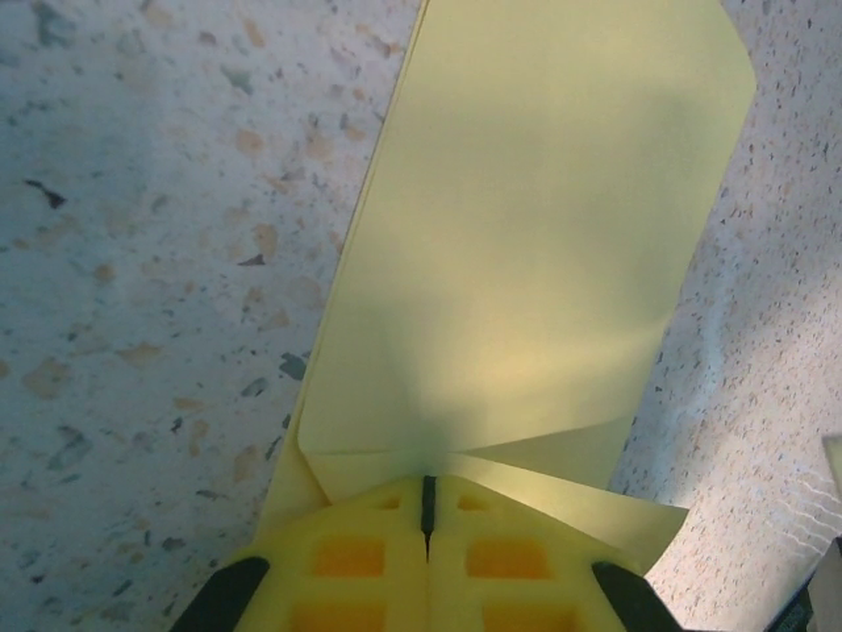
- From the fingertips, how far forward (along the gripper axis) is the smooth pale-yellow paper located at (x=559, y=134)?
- I'd say 2.8 centimetres.
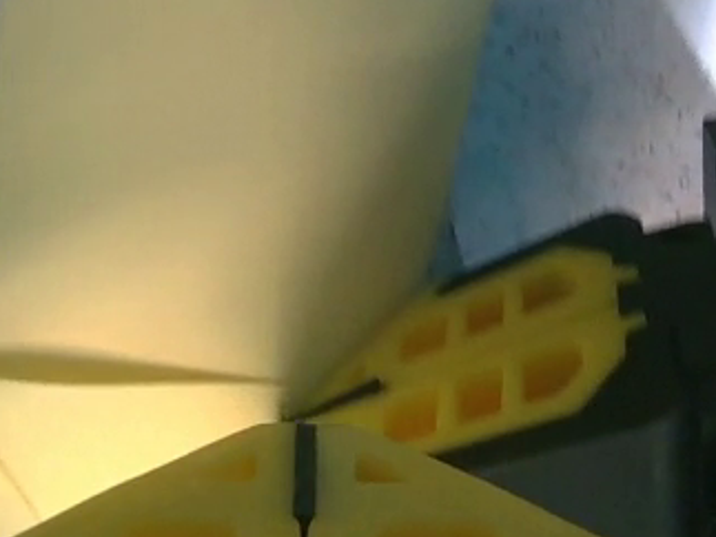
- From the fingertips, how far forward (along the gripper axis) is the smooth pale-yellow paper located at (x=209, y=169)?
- I'd say 5.3 centimetres.
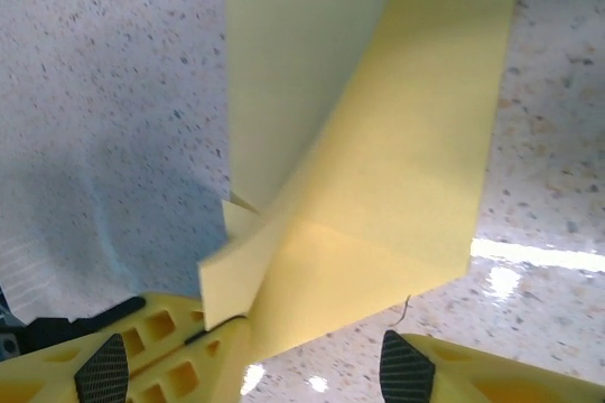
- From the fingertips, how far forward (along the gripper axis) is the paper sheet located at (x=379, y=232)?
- I'd say 5.9 centimetres.
